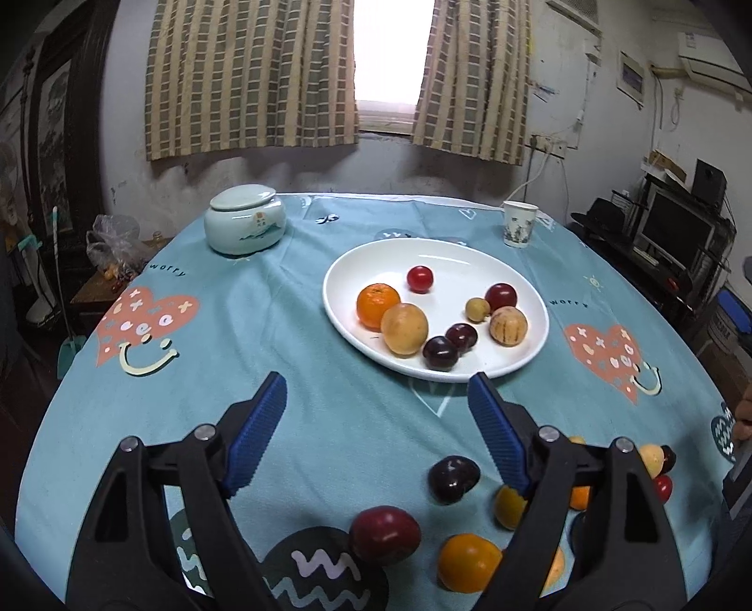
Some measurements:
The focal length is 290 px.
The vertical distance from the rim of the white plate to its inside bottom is 3.0 cm.
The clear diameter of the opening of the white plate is 24.2 cm.
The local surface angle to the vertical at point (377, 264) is 60 deg.
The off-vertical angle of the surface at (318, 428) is 90 deg.
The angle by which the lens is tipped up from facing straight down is 52 deg.
